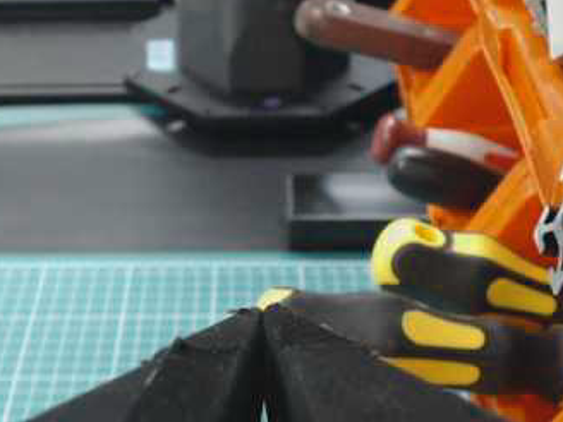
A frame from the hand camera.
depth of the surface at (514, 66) 29.8 cm.
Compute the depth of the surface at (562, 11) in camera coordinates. 27.8 cm.
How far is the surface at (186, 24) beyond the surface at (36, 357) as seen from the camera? 21.9 cm.
